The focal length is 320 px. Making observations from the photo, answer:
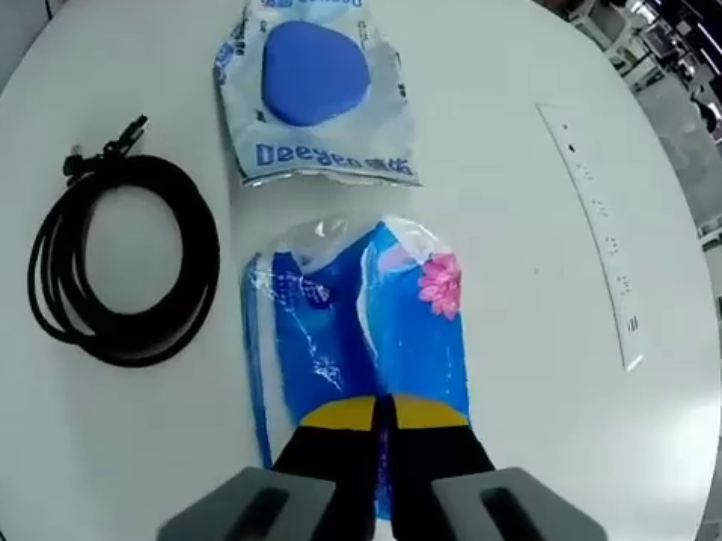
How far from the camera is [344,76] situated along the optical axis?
0.614 feet

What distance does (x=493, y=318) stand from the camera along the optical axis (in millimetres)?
190

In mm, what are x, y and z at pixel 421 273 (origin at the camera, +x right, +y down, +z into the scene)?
(29, 2, 151)

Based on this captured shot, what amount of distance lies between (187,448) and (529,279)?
9.41 inches

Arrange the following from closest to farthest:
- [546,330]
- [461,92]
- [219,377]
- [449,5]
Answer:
[219,377] → [546,330] → [461,92] → [449,5]

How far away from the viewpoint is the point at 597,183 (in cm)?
28.7

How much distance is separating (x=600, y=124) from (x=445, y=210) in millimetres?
397

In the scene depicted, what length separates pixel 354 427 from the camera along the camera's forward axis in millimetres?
89

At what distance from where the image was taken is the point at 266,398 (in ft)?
0.440

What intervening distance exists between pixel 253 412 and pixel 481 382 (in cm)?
13.0

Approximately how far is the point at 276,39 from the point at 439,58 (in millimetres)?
165

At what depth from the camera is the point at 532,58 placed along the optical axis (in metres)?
0.342

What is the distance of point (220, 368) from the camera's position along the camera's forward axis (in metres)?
0.138

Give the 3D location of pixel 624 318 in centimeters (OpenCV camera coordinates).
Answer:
(26.6, 5.5, 23.9)

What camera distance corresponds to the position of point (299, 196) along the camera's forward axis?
0.174m

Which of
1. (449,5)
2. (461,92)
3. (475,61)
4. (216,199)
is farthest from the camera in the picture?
(449,5)

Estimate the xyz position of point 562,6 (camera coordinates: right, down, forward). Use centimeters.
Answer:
(208.3, -272.7, 192.3)

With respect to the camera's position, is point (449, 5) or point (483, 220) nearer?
point (483, 220)

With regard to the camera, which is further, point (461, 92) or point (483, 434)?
point (461, 92)

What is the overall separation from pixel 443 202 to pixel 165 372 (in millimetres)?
194

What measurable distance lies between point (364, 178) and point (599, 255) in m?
0.249

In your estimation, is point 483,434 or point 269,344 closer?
point 269,344

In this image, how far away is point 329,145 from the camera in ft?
0.565
